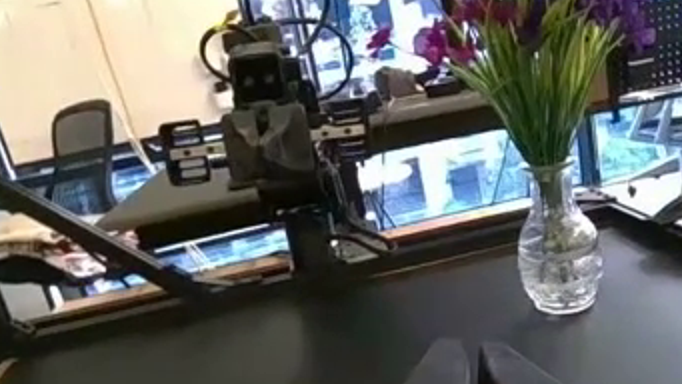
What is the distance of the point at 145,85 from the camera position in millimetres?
3324

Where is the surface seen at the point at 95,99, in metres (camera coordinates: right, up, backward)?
(-1.140, 0.424, -3.293)

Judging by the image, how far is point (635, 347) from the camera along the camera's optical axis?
477 millimetres

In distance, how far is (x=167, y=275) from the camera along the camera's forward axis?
2.474 feet

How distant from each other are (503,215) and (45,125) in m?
2.916

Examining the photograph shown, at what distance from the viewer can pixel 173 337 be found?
0.717m

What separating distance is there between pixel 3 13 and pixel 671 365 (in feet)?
11.038

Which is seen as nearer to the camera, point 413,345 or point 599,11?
point 599,11

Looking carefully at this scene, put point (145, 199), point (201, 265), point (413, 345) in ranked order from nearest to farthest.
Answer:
1. point (413, 345)
2. point (201, 265)
3. point (145, 199)

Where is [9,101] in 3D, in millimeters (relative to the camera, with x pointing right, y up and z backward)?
(-1496, 400, -3236)

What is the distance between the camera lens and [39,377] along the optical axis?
26.95 inches

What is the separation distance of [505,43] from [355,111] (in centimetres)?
15.5

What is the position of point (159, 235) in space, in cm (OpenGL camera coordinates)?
(-29.8, -7.5, -112.8)

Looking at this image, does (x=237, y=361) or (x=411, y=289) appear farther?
(x=411, y=289)

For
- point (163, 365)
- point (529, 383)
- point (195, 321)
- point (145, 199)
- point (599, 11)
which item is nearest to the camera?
point (529, 383)

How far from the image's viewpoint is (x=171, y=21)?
330.5cm

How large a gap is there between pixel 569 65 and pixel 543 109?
39 millimetres

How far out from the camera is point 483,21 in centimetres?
50.3

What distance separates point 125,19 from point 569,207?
3075mm

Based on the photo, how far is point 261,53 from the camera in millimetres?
595

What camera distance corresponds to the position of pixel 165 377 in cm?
61.3

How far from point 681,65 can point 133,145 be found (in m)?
2.461
